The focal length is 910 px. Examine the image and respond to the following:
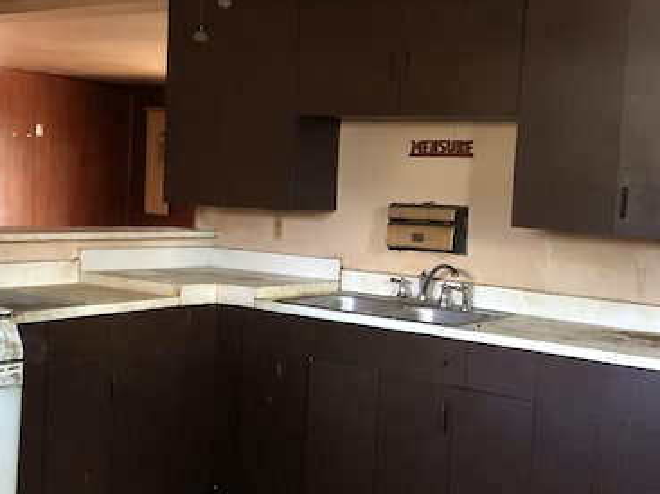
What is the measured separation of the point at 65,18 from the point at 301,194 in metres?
2.22

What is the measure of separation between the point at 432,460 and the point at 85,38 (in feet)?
14.1

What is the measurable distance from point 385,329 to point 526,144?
0.82m

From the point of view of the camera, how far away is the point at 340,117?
3.80m

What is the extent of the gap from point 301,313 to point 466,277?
2.32 ft

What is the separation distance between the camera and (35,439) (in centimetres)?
305

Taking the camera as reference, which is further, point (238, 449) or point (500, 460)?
point (238, 449)

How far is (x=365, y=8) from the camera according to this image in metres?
3.53

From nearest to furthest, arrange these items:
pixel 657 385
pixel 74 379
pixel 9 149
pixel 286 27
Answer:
pixel 657 385
pixel 74 379
pixel 286 27
pixel 9 149

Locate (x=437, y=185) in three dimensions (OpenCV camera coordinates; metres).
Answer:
(0.44, -0.25, 3.71)

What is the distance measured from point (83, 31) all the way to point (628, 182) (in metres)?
4.10

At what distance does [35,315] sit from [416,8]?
1754mm

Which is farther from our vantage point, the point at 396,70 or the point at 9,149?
the point at 9,149

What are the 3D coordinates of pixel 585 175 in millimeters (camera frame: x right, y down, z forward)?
(862, -243, 3031)

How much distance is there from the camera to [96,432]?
325cm

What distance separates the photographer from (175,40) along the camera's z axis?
4108 mm

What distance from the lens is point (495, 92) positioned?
322cm

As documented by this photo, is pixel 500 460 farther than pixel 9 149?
No

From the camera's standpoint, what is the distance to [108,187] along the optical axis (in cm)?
934

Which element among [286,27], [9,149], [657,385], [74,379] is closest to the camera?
[657,385]

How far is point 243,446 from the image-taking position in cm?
360

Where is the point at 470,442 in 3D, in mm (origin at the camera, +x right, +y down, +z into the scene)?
(472, 658, 3023)

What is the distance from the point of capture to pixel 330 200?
399cm
